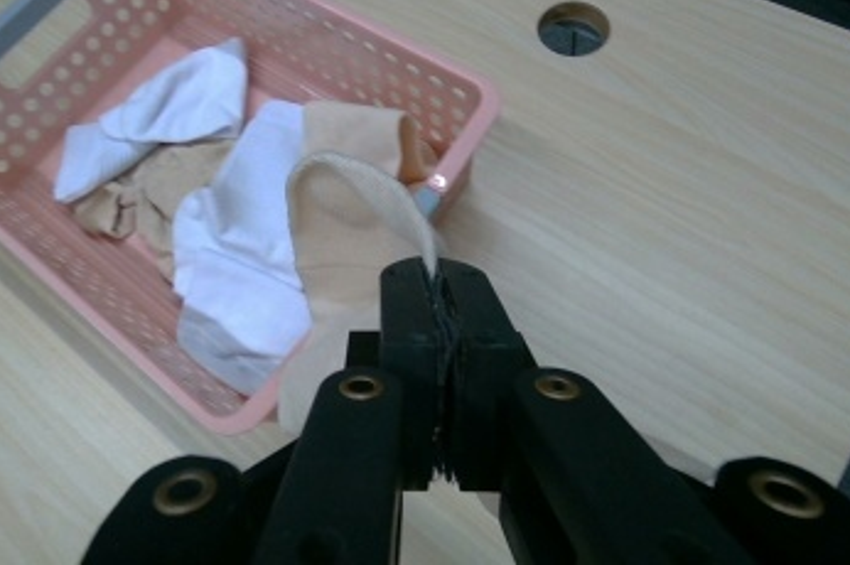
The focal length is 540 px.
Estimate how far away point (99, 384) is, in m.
0.33
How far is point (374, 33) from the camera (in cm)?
28.8
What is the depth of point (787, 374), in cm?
28.1
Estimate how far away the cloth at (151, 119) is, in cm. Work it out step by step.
Physical size ≈ 13.9 cm
Edges: (62, 155), (246, 81)
Apparent size = sqrt((246 - 62)^2 + (155 - 81)^2) = 198 px
Depth = focal length * physical size / apparent size = 540 * 13.9 / 198 = 37.9 cm
